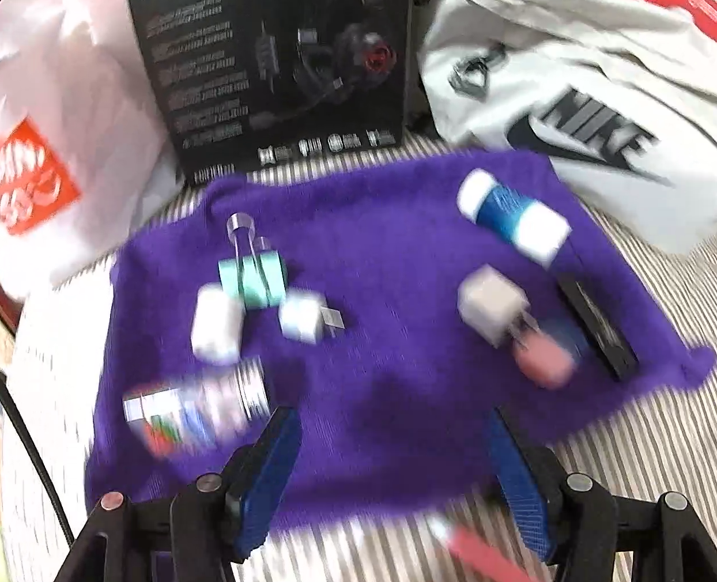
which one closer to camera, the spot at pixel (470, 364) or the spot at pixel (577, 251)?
It's the spot at pixel (470, 364).

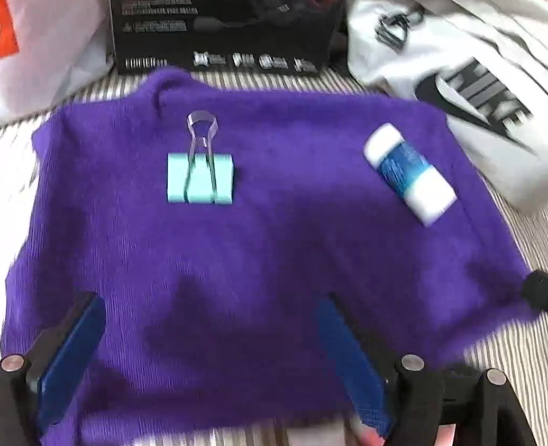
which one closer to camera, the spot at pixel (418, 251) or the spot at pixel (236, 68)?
It's the spot at pixel (418, 251).

